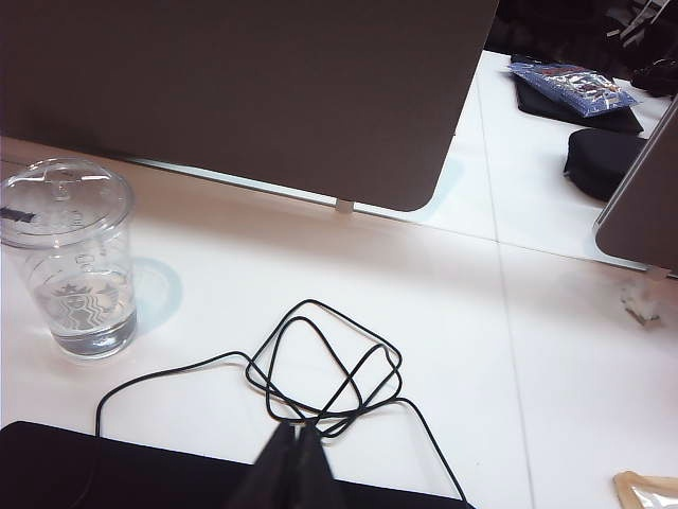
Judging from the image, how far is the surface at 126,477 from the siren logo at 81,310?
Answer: Estimated: 12.5 centimeters.
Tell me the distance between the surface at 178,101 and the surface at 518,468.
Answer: Around 48.9 centimeters.
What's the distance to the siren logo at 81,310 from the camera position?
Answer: The camera is 36.1 centimeters from the siren logo at 81,310.
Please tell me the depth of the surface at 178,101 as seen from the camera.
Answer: Around 52.8 centimeters.
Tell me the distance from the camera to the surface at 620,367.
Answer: Somewhere near 49.4 centimeters.
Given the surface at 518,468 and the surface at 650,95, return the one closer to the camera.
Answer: That's the surface at 518,468.
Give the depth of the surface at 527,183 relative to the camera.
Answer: 73.4 centimeters, roughly.
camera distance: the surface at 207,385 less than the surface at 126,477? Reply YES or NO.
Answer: NO
